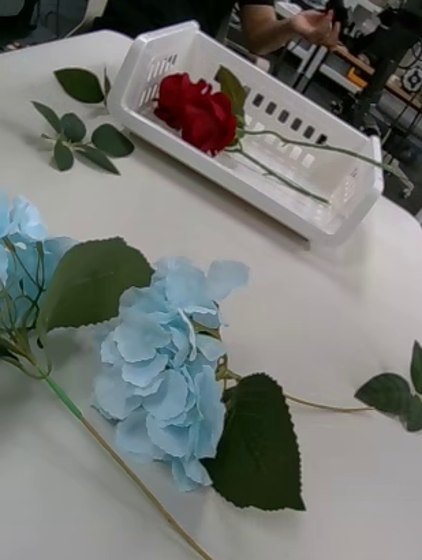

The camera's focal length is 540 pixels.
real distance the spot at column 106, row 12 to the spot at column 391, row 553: 1499 millimeters
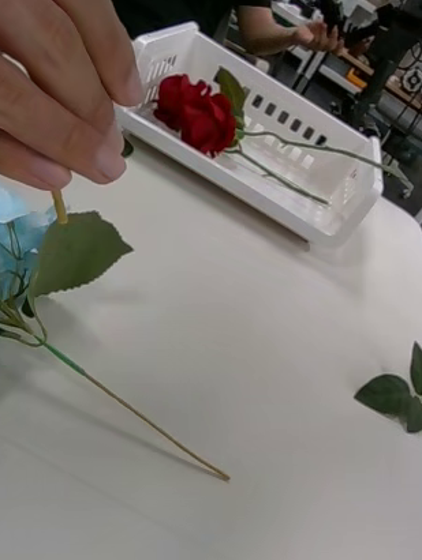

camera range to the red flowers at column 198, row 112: 763 millimeters
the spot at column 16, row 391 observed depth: 362 millimeters
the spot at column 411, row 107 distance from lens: 2792 millimeters
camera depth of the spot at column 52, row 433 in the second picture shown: 350 millimeters
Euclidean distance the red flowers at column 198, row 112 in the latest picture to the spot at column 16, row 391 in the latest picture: 522 millimeters
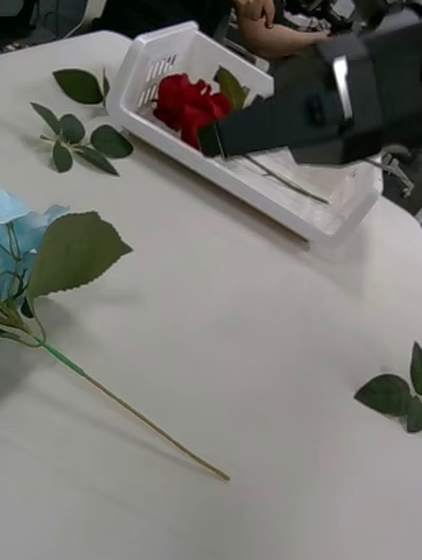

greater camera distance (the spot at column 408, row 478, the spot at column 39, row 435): the spot at column 408, row 478
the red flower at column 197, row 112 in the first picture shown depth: 761 millimeters
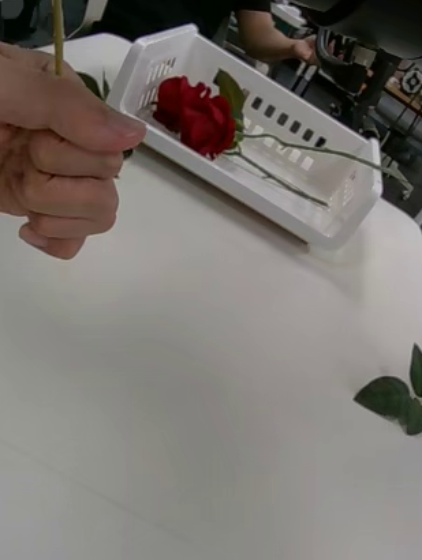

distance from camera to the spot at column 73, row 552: 300 millimeters
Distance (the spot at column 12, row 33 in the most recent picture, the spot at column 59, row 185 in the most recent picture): 2507 millimeters
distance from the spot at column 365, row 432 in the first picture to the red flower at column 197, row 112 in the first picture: 491 millimeters
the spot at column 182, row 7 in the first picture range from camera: 1450 millimeters
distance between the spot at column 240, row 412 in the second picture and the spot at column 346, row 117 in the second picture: 855 millimeters
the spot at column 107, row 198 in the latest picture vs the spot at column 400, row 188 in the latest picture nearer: the spot at column 107, row 198 in the latest picture
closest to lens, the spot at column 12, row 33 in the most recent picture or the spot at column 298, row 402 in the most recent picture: the spot at column 298, row 402 in the most recent picture
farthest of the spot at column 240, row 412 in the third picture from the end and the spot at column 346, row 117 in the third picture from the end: the spot at column 346, row 117 in the third picture from the end
